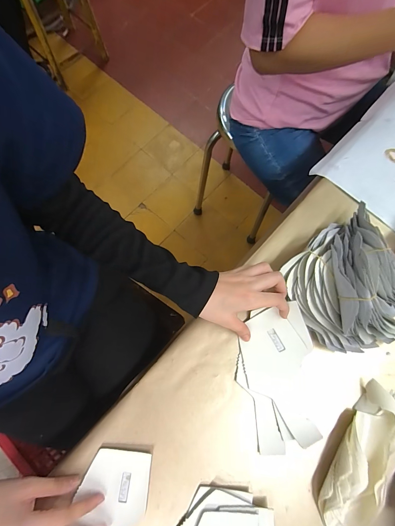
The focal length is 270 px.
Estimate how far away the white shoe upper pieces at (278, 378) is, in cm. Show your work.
Endpoints: (262, 310), (305, 449)
Physical size ≈ 19.8 cm
Apparent size = √((305 - 262)² + (449 - 310)²) = 145 px
Depth = focal length × physical size / apparent size = 270 × 19.8 / 145 = 36.9 cm
